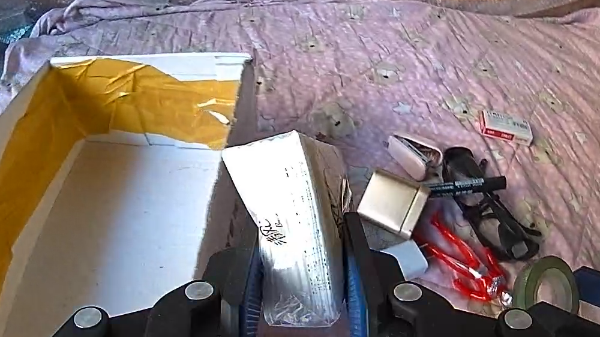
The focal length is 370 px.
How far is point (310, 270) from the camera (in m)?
0.090
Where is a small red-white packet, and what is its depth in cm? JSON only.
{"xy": [506, 128], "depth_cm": 40.4}
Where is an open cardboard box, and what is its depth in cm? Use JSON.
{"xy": [21, 151], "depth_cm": 27.6}
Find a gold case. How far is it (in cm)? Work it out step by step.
Position in the image: (393, 202)
Edges: (381, 226), (402, 180)
Size in the image = sqrt((402 - 381)^2 + (226 - 180)^2) = 51 px
Real size: about 4.2 cm
Depth = focal length * real size / size in the image = 370 * 4.2 / 51 = 30.5 cm
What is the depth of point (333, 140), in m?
0.407
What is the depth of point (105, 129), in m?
0.373
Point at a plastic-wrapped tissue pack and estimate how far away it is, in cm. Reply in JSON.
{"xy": [296, 222], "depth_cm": 9.1}
